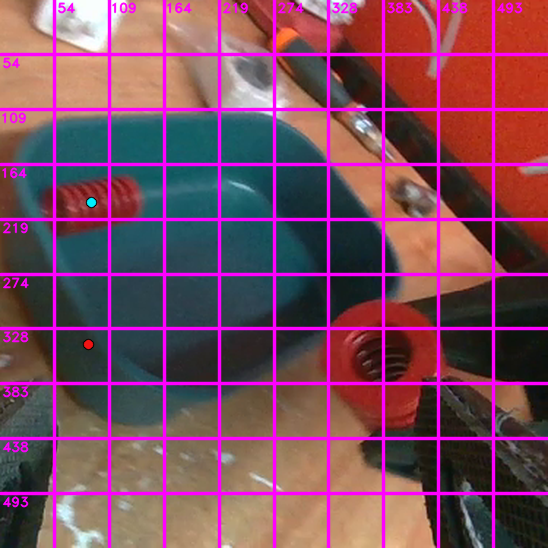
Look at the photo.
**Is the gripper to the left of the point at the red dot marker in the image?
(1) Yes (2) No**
(2)

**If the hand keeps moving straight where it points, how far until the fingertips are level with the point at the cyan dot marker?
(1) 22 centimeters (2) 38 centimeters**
(1)

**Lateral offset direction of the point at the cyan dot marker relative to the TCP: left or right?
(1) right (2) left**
(2)

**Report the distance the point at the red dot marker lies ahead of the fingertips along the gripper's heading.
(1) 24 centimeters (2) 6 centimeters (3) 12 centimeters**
(3)

